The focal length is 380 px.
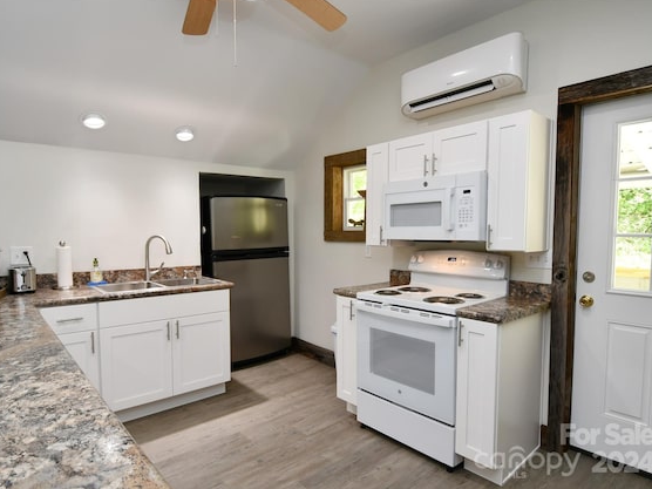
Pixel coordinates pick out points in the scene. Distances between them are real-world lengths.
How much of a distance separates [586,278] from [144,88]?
9.91 feet

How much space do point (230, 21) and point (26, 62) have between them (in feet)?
3.97

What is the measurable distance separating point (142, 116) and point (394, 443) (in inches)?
112

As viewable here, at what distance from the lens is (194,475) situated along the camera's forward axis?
1.99 m

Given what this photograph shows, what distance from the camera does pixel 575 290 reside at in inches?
89.2

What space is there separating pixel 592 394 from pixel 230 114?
10.1ft

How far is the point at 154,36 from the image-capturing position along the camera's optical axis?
7.30ft

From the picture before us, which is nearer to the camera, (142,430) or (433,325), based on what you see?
(433,325)

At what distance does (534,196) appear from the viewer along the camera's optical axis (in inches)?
83.7

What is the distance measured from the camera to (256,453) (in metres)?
2.21

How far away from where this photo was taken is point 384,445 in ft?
7.63

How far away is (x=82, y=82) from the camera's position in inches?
92.3

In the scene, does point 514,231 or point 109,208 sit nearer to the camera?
point 514,231

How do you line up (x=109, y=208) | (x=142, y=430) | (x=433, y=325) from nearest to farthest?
(x=433, y=325), (x=142, y=430), (x=109, y=208)

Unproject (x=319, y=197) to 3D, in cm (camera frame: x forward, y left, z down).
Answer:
(373, 7, -46)

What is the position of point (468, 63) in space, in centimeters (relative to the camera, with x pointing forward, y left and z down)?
(232, -85, -108)

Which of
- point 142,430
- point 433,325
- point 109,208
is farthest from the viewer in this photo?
point 109,208

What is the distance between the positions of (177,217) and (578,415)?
319cm

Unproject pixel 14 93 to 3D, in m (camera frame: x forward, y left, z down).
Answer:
(2.26, 1.94, -0.94)

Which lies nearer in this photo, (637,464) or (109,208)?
(637,464)

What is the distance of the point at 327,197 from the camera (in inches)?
142

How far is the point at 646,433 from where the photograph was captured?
2050 millimetres

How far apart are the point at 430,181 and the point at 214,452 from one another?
209cm
